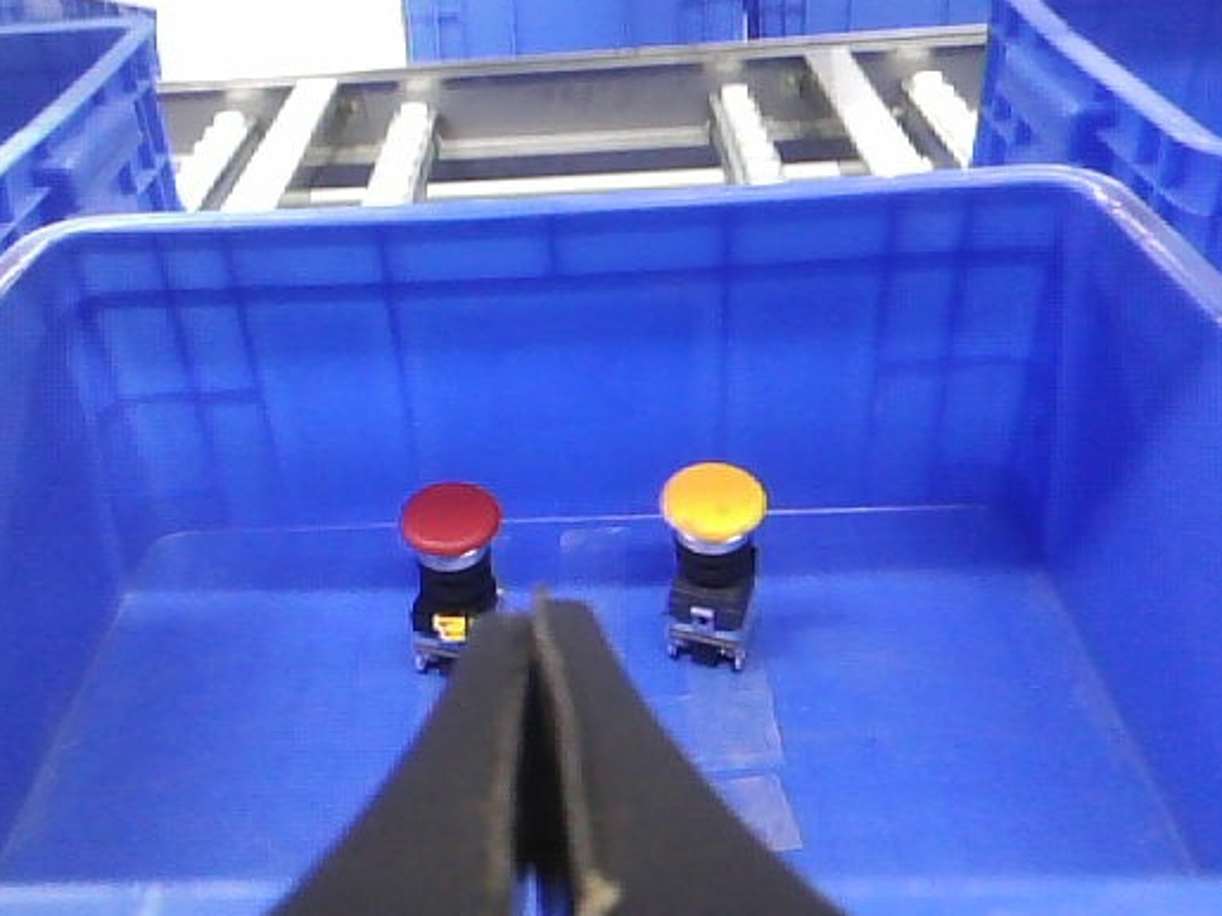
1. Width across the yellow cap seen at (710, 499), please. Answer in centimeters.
Roughly 3.9 centimeters
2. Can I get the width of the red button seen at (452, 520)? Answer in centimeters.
Roughly 3.7 centimeters
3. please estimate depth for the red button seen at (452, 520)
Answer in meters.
Roughly 0.442 meters
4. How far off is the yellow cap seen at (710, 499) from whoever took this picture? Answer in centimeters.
Roughly 43.7 centimeters
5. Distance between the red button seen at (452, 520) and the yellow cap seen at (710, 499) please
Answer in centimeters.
Roughly 9.7 centimeters
